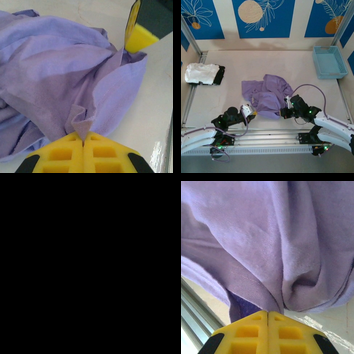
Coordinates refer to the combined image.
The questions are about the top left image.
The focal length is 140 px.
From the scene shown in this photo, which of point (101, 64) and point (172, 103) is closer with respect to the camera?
point (101, 64)

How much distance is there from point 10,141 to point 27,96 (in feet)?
0.180

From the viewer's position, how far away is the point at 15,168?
0.148 meters

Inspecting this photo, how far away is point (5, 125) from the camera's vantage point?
0.465 feet

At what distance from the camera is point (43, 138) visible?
139mm

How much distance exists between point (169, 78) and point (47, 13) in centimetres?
35.4

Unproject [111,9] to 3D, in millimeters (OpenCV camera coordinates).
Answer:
(76, -239, 440)

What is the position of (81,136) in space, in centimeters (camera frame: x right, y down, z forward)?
(-0.3, 2.8, 8.1)

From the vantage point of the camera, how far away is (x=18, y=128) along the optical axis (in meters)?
0.142

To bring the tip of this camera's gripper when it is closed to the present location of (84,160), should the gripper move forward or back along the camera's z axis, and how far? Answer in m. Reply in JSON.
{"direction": "back", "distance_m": 0.034}

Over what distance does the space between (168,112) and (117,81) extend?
110mm

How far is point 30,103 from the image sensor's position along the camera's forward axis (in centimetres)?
11.8

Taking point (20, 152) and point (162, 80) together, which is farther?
point (162, 80)

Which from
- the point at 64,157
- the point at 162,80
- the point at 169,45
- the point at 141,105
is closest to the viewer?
the point at 64,157

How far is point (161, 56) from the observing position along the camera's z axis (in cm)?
29.4

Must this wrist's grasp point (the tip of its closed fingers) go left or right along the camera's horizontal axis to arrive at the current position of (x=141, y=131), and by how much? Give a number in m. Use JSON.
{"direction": "right", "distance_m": 0.072}

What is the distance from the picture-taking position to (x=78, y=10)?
42.5cm

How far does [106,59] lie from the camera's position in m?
0.184

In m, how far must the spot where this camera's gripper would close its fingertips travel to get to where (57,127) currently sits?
0.028

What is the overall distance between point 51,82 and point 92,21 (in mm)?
305

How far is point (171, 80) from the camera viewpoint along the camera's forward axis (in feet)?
0.819

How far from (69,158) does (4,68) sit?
11.8 cm

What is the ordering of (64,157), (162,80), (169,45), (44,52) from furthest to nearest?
(169,45), (162,80), (44,52), (64,157)

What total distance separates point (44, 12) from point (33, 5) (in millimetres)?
68

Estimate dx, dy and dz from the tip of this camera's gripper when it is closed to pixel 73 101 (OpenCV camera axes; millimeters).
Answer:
(-12, -20, 48)

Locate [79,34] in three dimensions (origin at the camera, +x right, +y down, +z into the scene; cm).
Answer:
(-0.9, -7.2, 19.5)

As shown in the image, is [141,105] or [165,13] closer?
[165,13]
